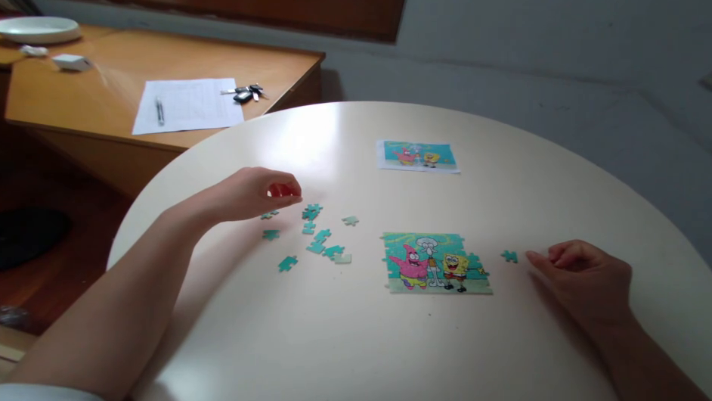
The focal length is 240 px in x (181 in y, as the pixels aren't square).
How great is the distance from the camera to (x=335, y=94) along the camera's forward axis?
114.3 centimetres

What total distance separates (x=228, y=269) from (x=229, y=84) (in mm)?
664

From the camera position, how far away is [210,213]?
213mm

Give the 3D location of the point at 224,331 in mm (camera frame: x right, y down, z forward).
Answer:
(-124, 165, 210)

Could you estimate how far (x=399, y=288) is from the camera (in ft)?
0.86

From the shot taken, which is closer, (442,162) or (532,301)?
(532,301)

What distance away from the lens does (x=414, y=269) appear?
281mm

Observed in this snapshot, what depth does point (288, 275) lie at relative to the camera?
262mm

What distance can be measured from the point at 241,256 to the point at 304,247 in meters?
0.07

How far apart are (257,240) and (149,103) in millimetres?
543

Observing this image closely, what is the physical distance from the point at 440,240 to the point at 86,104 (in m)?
1.92

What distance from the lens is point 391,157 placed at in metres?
0.45

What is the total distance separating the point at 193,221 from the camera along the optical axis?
0.21 m

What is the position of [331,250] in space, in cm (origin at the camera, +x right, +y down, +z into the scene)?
(-3.0, 8.3, 29.1)

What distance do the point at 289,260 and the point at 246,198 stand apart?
11.1 centimetres

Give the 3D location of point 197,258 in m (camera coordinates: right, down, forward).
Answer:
(-0.179, 0.088, 0.262)

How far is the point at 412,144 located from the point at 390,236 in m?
0.27

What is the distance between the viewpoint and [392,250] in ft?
0.98

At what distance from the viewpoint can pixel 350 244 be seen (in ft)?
0.99
